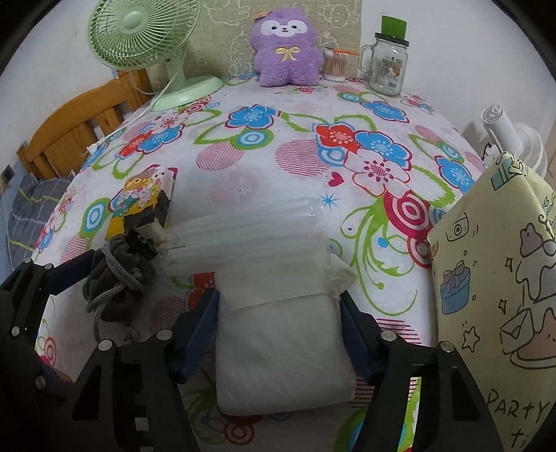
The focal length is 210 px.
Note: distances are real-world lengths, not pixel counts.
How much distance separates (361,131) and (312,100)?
0.119 metres

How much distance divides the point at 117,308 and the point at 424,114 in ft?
1.699

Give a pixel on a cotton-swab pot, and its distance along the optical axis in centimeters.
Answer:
(335, 64), 33.9 centimeters

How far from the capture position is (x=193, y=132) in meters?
0.254

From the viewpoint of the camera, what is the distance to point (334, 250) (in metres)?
0.144

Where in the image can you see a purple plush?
(287, 49)

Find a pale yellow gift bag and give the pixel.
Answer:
(500, 285)

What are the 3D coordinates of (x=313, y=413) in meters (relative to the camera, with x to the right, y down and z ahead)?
(0.021, 0.097, 0.088)

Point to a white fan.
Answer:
[514,139]

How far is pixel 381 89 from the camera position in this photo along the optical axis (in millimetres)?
328

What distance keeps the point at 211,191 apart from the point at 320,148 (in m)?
0.121

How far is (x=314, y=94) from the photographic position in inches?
12.39

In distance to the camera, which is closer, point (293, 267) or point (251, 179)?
point (293, 267)

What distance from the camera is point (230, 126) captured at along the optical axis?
25.1cm

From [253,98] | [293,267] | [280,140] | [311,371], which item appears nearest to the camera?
[311,371]

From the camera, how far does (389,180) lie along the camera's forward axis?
0.594ft

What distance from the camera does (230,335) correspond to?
9.9cm

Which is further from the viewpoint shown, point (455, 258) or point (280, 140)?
point (280, 140)

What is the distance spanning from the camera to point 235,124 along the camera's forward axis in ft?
0.833

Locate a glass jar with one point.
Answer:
(386,63)

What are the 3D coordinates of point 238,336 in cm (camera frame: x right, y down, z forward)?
(-1.9, 4.9, 9.7)

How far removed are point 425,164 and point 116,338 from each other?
0.345 metres

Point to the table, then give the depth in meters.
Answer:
[243,167], 0.198 meters
